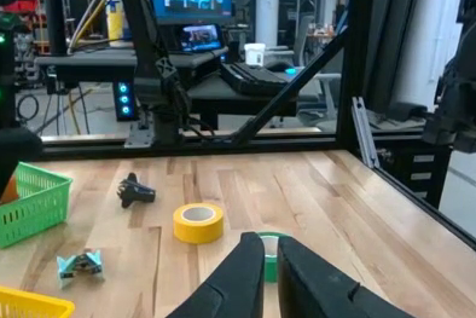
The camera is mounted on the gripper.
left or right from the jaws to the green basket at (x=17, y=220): Left.
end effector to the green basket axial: 312 mm.
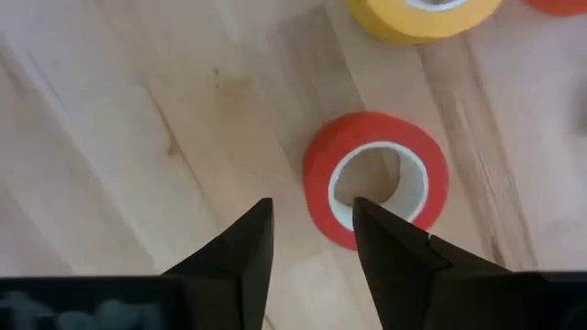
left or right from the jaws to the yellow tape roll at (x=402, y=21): Right.
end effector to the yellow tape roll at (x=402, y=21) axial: 25 mm.
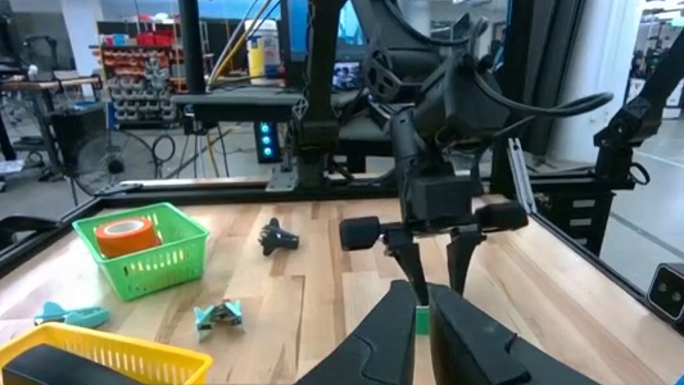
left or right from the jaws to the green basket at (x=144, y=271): Left.
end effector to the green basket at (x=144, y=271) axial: 304 mm.
